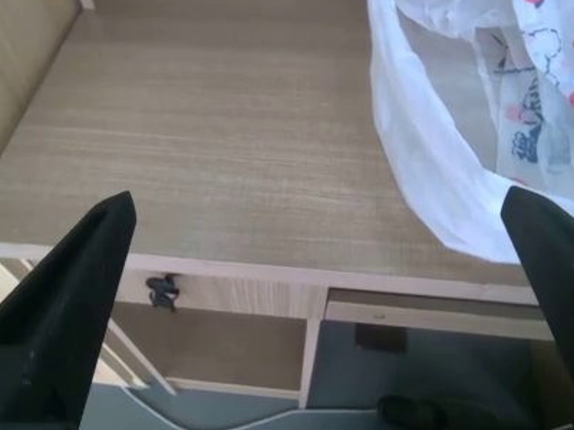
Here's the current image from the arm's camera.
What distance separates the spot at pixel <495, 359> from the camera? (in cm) About 107.5 cm
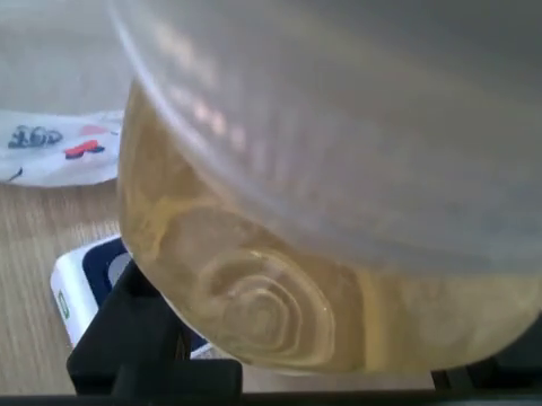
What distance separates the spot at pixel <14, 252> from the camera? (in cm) About 25.7 cm
